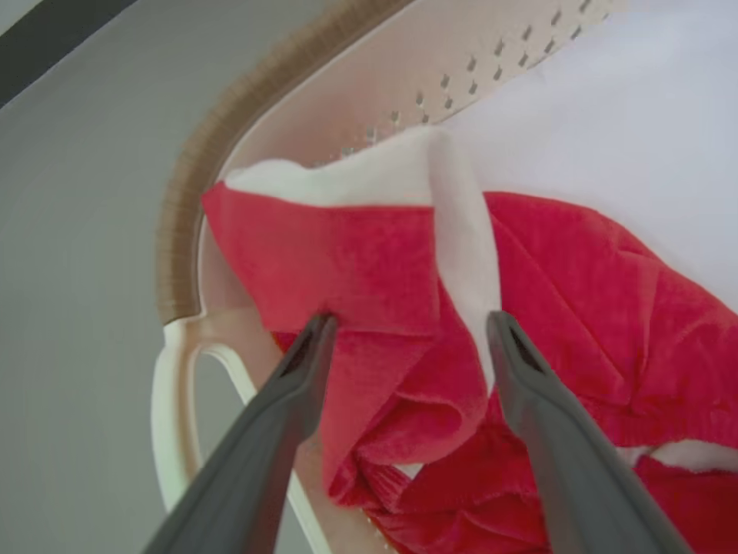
**Question:** what's the real distance the spot at (8, 345) to the spot at (317, 468)
**Answer:** 372 mm.

**Question:** Distance of the spot at (531, 118) from the lens?
**Answer:** 177 mm.

**Question:** Of the spot at (8, 345) and the spot at (317, 468), which sits deeper in the scene?
**Answer:** The spot at (8, 345).

**Question:** Estimate the distance from the camera to the spot at (129, 153).
**Answer:** 323 mm.

**Question:** What's the range from the camera to the spot at (540, 266)?
**Answer:** 161 mm.

**Question:** Tell me how far into the scene the spot at (683, 168) sits, measured from the camera.
**Answer:** 162 mm.

